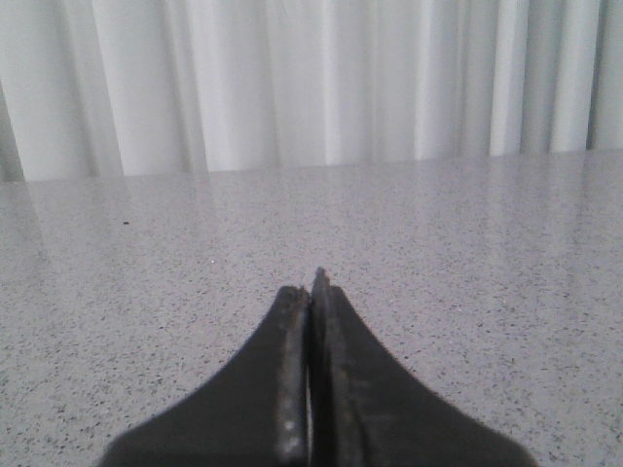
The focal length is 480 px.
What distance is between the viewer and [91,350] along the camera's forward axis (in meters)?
0.301

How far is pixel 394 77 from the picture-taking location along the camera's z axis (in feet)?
2.218

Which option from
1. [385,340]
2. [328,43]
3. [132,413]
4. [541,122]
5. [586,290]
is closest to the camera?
[132,413]

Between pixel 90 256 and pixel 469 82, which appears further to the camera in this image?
pixel 469 82

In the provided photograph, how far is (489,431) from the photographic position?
0.208 ft

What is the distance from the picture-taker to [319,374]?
0.313 feet

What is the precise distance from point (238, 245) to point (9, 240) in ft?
0.833

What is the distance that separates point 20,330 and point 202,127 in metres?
0.430

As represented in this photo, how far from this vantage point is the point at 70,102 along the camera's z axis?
2.334 ft

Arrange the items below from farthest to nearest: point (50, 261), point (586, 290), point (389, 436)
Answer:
1. point (50, 261)
2. point (586, 290)
3. point (389, 436)

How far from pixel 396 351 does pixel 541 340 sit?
0.084m

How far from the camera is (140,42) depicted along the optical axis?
2.193 feet

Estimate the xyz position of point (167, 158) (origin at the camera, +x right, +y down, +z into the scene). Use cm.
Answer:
(-22.0, -8.2, 72.8)

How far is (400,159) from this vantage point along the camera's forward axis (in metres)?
0.714

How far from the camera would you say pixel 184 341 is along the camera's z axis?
303 millimetres

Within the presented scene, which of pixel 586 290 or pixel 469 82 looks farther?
pixel 469 82

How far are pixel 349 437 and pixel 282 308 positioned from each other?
0.042 m

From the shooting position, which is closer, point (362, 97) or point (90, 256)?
point (90, 256)

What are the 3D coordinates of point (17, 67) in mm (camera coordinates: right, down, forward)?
(-415, -203, 676)

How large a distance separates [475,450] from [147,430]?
0.040m

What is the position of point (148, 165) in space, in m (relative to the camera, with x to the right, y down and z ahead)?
(-0.248, -0.070, 0.725)

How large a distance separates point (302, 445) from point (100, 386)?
24.5cm

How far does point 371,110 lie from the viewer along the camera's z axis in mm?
696
